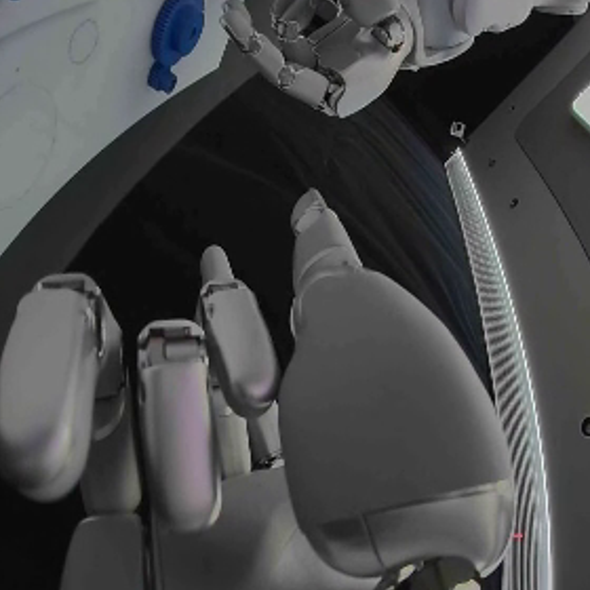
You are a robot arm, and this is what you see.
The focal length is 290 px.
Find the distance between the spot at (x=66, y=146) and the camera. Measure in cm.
Roughly 15.1 cm.
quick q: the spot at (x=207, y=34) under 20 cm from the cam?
No.
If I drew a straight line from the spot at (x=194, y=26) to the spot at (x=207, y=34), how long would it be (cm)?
Roughly 8.0 cm.
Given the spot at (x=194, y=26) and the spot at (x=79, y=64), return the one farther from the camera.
The spot at (x=194, y=26).
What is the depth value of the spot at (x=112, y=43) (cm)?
Roughly 14.2 cm.
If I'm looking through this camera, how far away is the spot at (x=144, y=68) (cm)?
Roughly 19.1 cm.
